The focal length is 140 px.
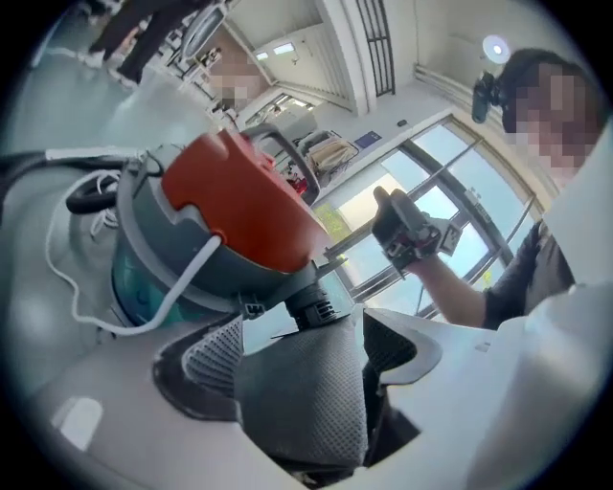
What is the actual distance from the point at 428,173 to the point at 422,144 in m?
0.729

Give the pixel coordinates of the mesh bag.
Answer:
(297, 392)

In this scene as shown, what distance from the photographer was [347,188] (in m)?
2.522

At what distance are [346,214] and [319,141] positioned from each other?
132.6cm

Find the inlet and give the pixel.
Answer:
[311,300]

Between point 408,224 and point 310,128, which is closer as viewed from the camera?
point 408,224

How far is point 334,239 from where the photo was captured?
2.433m

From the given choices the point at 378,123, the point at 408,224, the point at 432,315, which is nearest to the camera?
the point at 408,224

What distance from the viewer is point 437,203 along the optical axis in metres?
1.814

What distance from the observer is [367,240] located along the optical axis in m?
2.200

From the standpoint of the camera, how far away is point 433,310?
154.8 centimetres

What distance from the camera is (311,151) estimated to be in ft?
6.474

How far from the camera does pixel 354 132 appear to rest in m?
2.321

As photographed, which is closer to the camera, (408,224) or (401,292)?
(408,224)

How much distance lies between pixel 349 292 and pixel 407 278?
2.974ft

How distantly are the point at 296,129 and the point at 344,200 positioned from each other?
184.8cm

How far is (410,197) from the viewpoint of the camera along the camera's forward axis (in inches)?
78.96

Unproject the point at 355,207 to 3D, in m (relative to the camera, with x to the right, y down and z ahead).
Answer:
(0.868, -0.621, 2.399)

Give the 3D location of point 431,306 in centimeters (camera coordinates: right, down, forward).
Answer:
(178.5, 91.4, 157.0)
